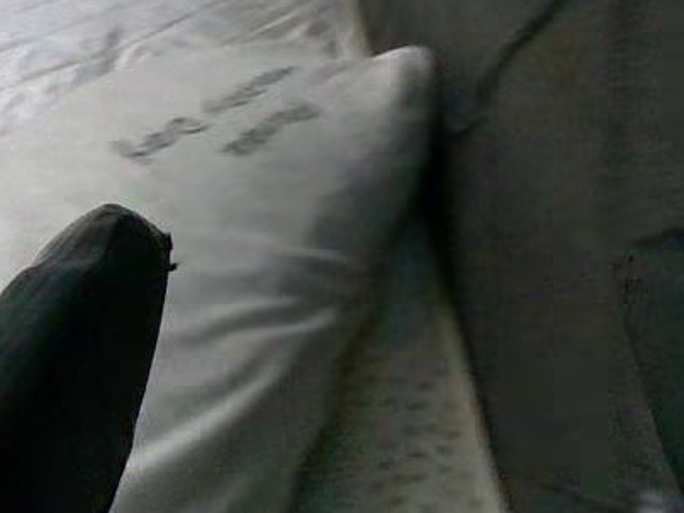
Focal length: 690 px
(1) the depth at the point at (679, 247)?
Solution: Approximately 90mm.
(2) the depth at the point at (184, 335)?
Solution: Approximately 347mm.
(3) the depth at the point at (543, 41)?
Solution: Approximately 335mm.
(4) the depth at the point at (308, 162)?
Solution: Approximately 459mm.
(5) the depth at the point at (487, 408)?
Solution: Approximately 469mm.
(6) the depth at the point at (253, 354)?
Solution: Approximately 363mm.
